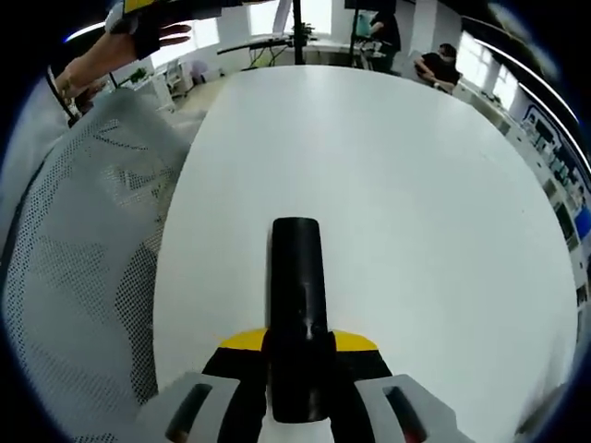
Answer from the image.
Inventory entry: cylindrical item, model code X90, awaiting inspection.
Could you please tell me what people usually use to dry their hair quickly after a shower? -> A hair dryer
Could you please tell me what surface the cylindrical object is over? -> A white tabletop
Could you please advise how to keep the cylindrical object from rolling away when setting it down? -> Lower it gently and release slowly
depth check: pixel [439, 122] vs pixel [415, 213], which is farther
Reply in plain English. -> Between pixel [439, 122] and pixel [415, 213], the more distant from the lens is pixel [439, 122].
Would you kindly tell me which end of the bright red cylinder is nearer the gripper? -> The cylinder near the gripper is black, not bright red.
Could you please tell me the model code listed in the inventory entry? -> X90
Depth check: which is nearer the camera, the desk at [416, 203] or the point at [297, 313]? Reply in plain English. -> Comparing how far the desk at [416, 203] and the point at [297, 313] are from the camera, the nearer is the point at [297, 313].
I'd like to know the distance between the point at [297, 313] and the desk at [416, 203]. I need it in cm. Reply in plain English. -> From the point at [297, 313] to the desk at [416, 203] it is 16.7 cm.
